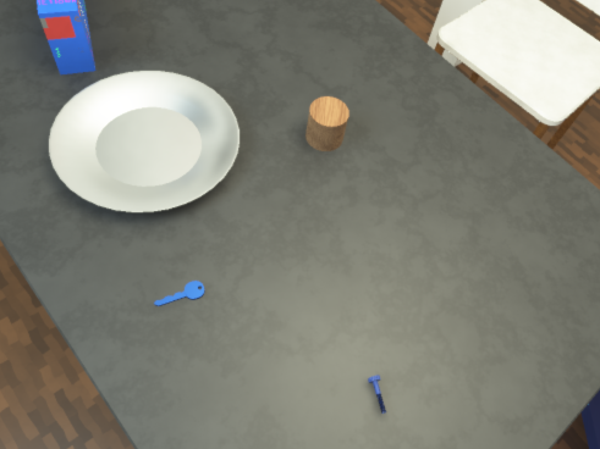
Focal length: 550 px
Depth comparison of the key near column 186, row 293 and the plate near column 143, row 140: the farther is the plate.
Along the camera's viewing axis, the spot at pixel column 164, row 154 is 65.1cm out.
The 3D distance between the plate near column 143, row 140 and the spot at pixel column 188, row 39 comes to 18.6cm.
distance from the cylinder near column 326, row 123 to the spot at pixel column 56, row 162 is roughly 29.8cm
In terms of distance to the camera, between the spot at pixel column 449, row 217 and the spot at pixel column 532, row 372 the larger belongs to the spot at pixel column 449, row 217.
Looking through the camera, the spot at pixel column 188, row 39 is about 75.7cm away.
